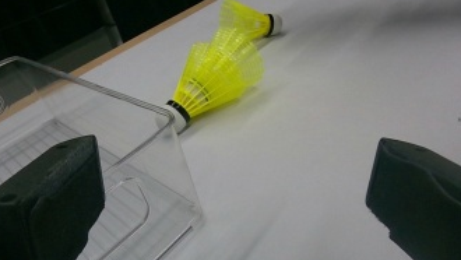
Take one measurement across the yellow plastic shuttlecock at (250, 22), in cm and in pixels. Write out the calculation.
True span ≈ 7.9 cm
Edges: (221, 11), (277, 32)
Span in the image = √((277 - 221)² + (32 - 11)²) = 60 px
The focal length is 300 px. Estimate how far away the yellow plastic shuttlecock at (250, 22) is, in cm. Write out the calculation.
Distance = focal length · true span / span in the image = 300 · 7.9 / 60 = 39.5 cm
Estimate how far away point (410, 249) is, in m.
0.077
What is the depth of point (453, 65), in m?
0.279
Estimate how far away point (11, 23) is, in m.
1.495
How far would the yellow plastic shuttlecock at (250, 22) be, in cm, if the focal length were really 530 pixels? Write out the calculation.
Distance = focal length · true span / span in the image = 530 · 7.9 / 60 = 69.8 cm
